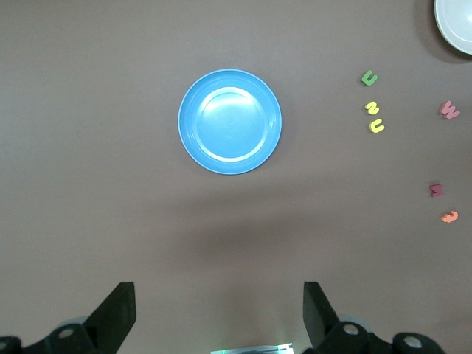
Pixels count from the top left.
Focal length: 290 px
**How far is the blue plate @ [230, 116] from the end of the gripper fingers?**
43.7 centimetres.

